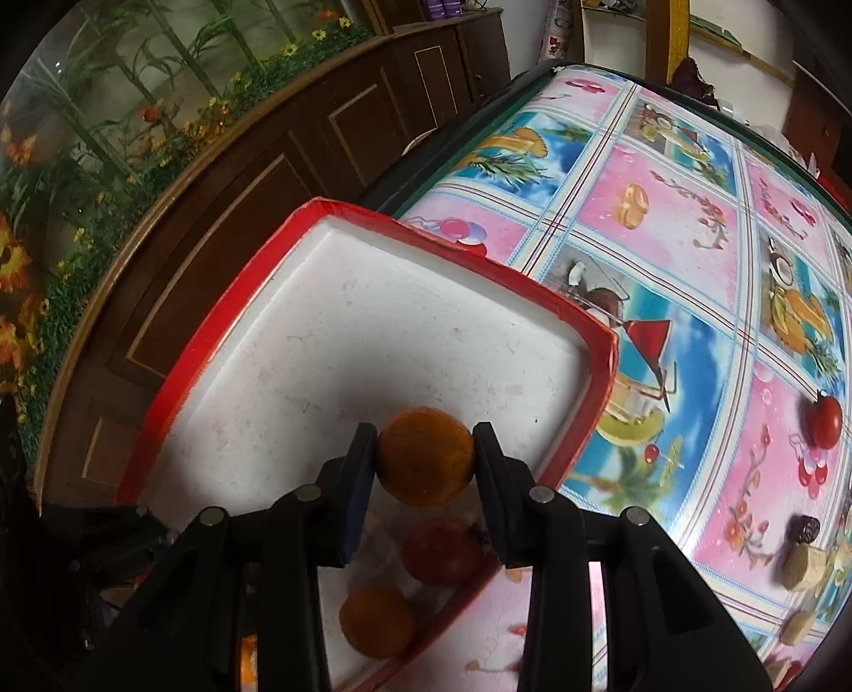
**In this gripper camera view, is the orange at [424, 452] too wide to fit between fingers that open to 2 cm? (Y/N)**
Y.

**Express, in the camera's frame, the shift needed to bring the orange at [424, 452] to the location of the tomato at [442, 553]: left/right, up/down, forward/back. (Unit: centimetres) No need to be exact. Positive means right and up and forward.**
1, -4, 0

